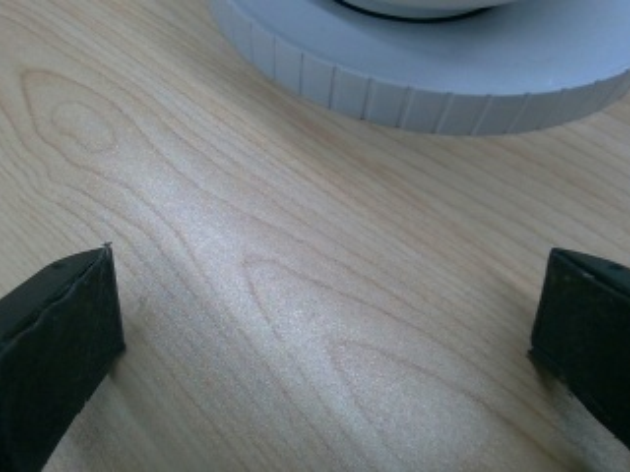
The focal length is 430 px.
The spot at (532, 353) is less than 0.041 m from camera, true? no
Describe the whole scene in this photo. A close-up looks down on a pale surface with a wavy wood-grain pattern. A round, light grey object with a ridged rim is partly visible at the top. Dark gripper fingers reach in from the left and right edges.
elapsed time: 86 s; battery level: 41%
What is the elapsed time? The elapsed time is 86 seconds.
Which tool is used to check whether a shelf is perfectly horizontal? A spirit level
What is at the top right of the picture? A round grey object with a ridged rim
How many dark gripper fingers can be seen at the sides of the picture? There are two dark gripper fingers.
What is the range offset of the spot at (408, 122) behind the spot at (288, 362)? A rough figure will do. 0.03 m
What's the distance to the point located at (463, 59) from the camera position? A rough figure will do. 0.12 m
